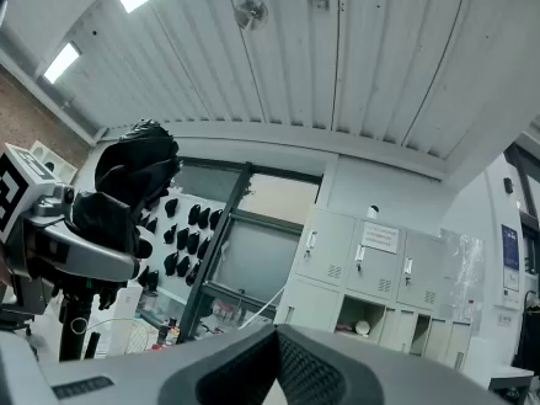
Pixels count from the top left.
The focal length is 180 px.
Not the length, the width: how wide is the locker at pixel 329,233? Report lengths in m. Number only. 0.262
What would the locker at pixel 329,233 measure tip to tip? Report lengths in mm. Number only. 392
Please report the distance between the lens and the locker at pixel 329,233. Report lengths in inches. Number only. 41.8
